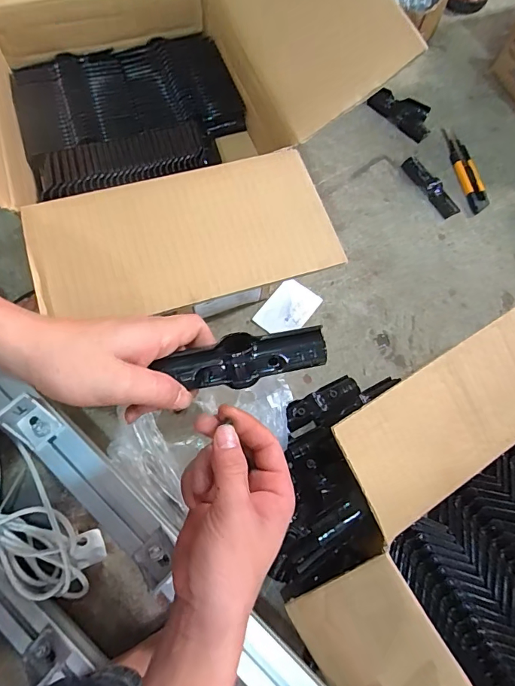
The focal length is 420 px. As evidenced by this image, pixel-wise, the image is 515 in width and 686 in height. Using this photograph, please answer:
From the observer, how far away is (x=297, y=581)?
513 millimetres

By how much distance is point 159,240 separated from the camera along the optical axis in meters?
0.371

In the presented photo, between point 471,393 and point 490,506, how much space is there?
159mm

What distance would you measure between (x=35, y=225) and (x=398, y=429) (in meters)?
0.382

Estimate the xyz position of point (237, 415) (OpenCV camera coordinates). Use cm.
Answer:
(-1.5, 5.3, 30.6)

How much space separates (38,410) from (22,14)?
47.3 cm

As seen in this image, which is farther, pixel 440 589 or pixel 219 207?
pixel 440 589

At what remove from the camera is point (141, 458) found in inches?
19.22

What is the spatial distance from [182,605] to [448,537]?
1.119 feet

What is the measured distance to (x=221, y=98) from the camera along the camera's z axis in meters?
0.529

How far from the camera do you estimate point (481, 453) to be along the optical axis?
445mm

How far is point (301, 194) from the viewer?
0.388 metres

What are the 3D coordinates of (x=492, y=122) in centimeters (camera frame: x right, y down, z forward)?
(44.9, -42.2, 80.2)

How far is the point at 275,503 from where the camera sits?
28.6 centimetres

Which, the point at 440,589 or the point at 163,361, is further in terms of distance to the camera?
the point at 440,589

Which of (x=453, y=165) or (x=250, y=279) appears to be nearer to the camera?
(x=250, y=279)

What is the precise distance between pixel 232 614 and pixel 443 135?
2.773 ft

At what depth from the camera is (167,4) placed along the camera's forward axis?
21.21 inches

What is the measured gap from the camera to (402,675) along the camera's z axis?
1.310 feet

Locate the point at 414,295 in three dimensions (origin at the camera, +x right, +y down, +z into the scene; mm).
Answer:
(251, -77, 673)

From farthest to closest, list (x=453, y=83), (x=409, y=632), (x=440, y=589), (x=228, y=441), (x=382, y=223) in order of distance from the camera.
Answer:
(x=453, y=83) → (x=382, y=223) → (x=440, y=589) → (x=409, y=632) → (x=228, y=441)

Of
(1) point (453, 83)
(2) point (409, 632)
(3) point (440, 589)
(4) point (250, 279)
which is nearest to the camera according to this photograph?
(4) point (250, 279)

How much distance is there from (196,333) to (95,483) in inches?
8.47
